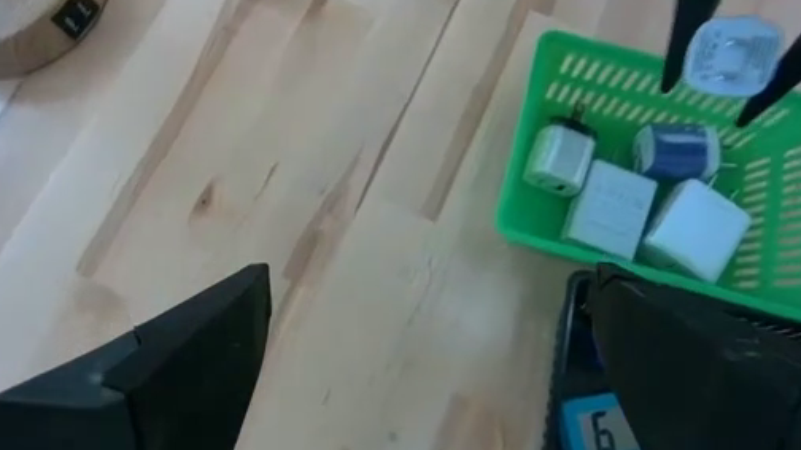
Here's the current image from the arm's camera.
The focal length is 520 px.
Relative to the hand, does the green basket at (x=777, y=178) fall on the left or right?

right

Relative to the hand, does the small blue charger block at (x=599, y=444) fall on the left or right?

right

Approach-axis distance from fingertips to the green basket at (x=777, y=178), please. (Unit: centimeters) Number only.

15.9

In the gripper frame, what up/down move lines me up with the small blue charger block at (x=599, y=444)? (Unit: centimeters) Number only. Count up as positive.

-14.4

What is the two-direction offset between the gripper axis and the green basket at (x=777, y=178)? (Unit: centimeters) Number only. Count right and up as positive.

19.7, -2.9

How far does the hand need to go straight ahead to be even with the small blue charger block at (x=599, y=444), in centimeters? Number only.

9.6

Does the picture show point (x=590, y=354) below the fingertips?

yes

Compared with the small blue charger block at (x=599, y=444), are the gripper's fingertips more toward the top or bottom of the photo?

top

